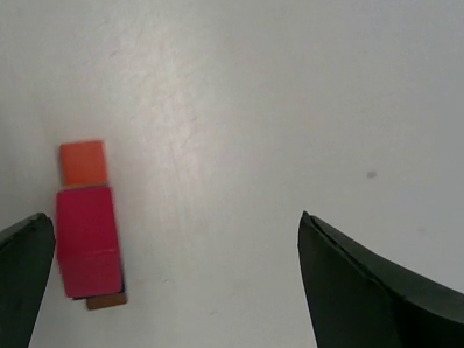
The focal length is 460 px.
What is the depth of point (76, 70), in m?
0.338
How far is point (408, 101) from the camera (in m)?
0.396
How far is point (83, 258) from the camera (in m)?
0.235
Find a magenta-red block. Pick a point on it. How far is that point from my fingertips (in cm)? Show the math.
Where the fingertips would meet: pixel (175, 225), depth ≈ 14.9 cm
Magenta-red block: pixel (90, 259), depth ≈ 23.6 cm
Ahead = object depth − fingertip depth = 23.6 − 14.9 = 8.7 cm
Right of the fingertips ≈ -4.8 cm
Down from the fingertips ≈ 2.8 cm
Distance = √(ahead² + right² + down²) = √(8.7² + (-4.8)² + 2.8²) = 10.3 cm
